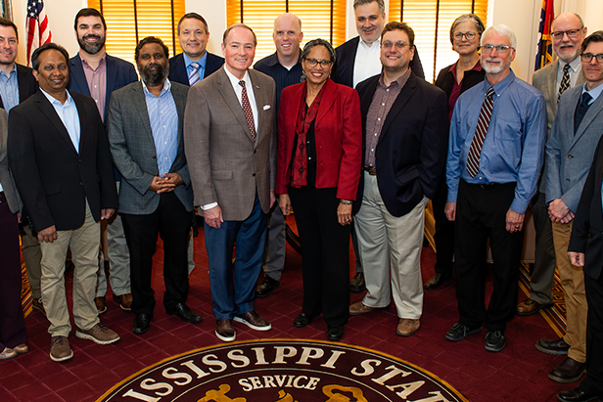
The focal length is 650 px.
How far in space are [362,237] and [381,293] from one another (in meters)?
0.49

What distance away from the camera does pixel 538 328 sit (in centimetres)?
480

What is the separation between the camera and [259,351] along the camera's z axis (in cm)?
440

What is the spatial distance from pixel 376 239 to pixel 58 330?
232 centimetres

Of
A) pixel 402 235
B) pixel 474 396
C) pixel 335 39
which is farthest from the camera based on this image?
pixel 335 39

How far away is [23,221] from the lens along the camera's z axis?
4.64m

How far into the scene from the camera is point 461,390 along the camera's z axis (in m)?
3.93

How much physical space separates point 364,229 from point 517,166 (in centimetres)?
115

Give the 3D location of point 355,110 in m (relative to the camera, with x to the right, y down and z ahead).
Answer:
(0.35, -0.59, 4.30)

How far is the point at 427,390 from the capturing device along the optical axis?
3930 millimetres

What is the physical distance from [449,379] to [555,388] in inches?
24.8

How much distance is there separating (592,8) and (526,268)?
10.7ft

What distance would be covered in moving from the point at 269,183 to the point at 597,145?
2.09 meters

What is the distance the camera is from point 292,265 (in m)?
6.14

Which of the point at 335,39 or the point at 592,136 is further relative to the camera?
the point at 335,39

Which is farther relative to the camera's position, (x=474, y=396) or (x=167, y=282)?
(x=167, y=282)

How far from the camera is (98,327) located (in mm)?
4569

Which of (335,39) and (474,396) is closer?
(474,396)

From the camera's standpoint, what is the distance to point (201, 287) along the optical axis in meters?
5.55

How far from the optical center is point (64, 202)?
4168 millimetres

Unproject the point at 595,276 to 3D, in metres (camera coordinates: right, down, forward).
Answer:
(1.59, 0.41, 3.55)

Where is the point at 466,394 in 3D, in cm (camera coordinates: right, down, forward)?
(99, 117, 389)

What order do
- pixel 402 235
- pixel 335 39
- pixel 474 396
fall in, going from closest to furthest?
pixel 474 396
pixel 402 235
pixel 335 39
